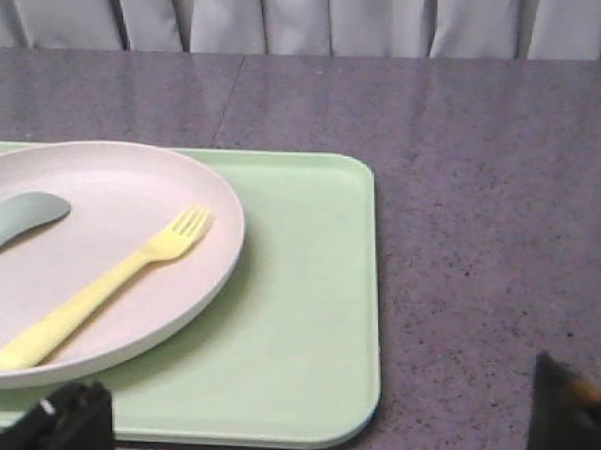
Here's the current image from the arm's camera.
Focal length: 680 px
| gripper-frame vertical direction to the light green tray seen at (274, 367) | Down. |
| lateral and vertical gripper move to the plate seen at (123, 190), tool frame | 13 centimeters to the left / 7 centimeters down. |
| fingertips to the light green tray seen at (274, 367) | 24 centimeters. |
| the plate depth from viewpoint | 48 centimeters. |
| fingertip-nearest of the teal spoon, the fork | The fork. |
